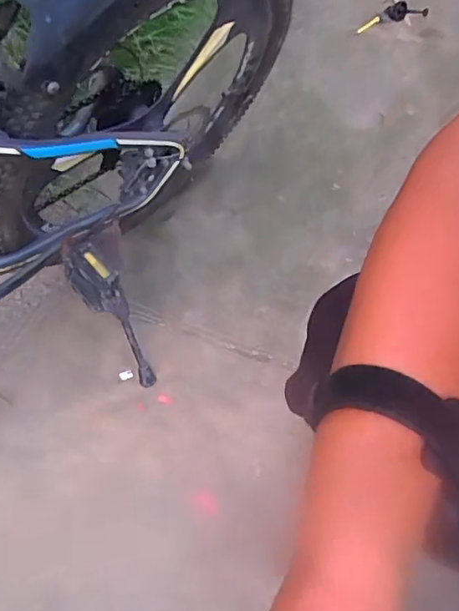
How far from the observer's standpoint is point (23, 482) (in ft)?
2.476

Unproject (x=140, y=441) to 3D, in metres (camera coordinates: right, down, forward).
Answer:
(-0.129, 0.197, 0.798)

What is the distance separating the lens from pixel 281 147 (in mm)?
1090

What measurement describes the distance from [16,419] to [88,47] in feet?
1.742

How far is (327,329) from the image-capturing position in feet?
1.638

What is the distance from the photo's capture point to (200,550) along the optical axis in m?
0.723

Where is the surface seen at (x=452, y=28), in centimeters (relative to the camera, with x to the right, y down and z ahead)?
(49.7, -61.7, 121.1)

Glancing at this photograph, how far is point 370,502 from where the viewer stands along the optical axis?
22.1 cm

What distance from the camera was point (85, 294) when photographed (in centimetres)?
67.8

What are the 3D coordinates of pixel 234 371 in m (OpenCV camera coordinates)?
(0.008, 0.101, 0.847)

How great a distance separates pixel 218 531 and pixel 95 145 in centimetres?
51.2

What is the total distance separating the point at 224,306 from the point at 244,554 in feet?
1.246

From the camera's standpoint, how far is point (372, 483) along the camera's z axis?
224mm

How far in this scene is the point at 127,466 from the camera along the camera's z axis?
779 millimetres

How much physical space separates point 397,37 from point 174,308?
0.817 metres

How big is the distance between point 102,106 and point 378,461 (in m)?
0.685

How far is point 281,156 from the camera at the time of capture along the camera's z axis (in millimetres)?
1079

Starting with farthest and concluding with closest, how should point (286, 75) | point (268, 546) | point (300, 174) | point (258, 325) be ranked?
point (286, 75)
point (300, 174)
point (258, 325)
point (268, 546)

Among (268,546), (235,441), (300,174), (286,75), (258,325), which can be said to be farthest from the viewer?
(286,75)

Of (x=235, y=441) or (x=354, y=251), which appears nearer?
(x=235, y=441)

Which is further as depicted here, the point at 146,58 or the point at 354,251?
the point at 146,58

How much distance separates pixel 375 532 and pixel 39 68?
1.463ft

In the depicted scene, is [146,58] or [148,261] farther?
[146,58]
